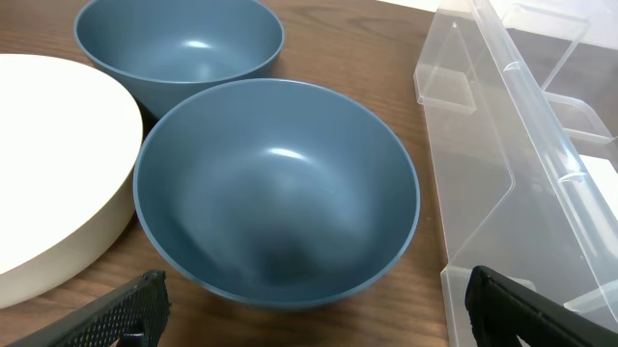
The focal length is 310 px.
Along where the gripper points, the separation between its tips and the grey bowl near (x=277, y=202) is 141 millimeters.
The along-axis distance from the fingertips to the container near (x=516, y=80) works out to 100 millimeters.
I need to move sideways to line up with the container near (x=516, y=80), and the move is 110 millimeters to the right.
Aligning the TCP with the grey bowl near (x=277, y=202) requires a shift to the left.
